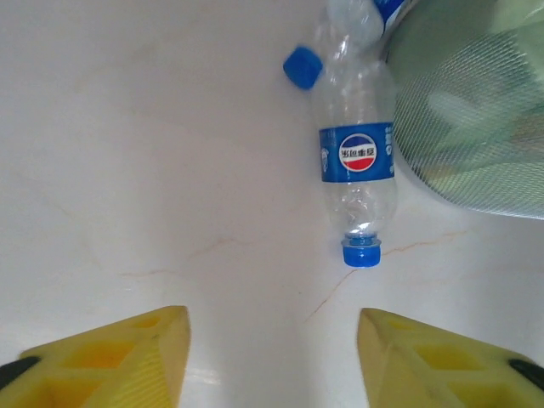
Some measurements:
**Is the spot at (368, 282) more in the foreground than the spot at (487, 189)? Reply YES or NO.**
NO

**What distance is the spot at (150, 223) from the camera at in millimetres? No need to be exact. Digits only.**
264

**The spot at (435, 154) is further than the spot at (127, 328) by how much in millimetres? No need to be exact. Digits only.**
174

